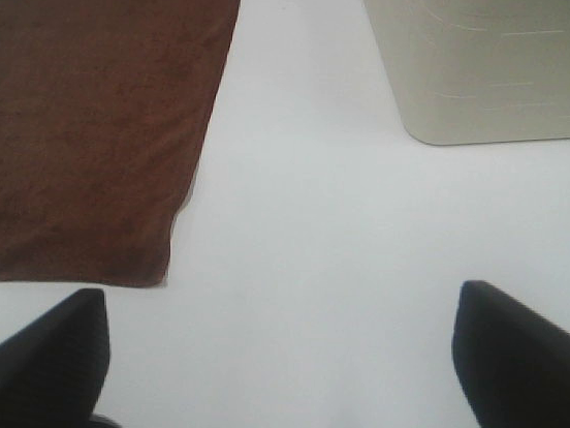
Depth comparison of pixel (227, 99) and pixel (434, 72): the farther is pixel (227, 99).
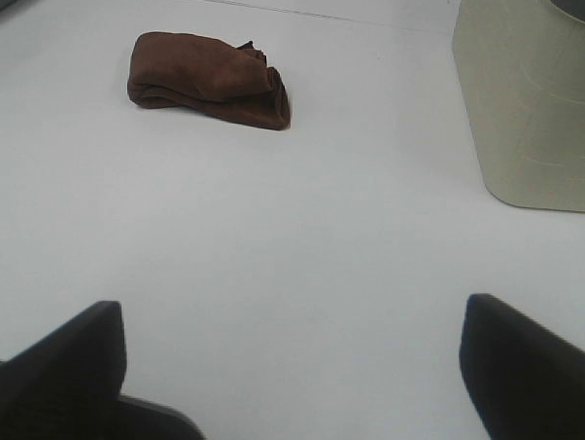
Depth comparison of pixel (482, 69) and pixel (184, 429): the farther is pixel (482, 69).
